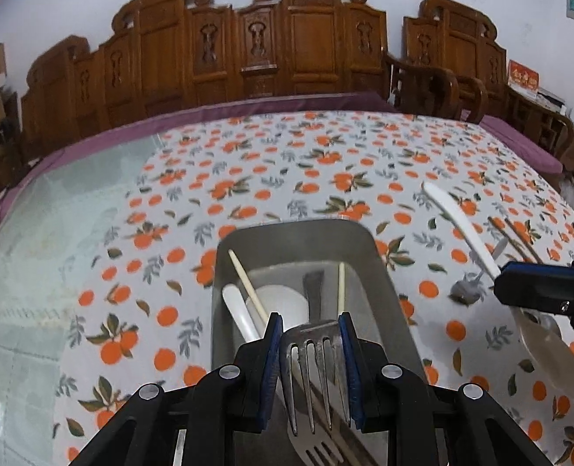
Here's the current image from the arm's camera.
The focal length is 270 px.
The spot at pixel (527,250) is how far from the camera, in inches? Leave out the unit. 9.9
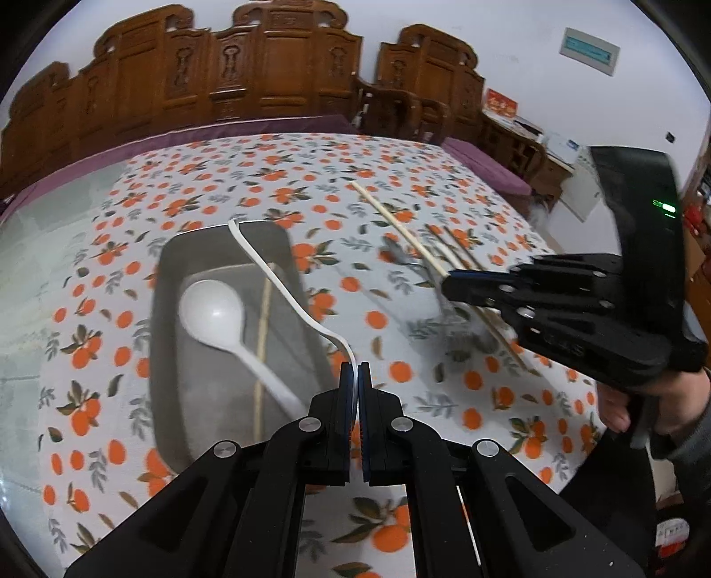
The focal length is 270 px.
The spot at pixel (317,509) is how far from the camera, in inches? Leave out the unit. 5.9
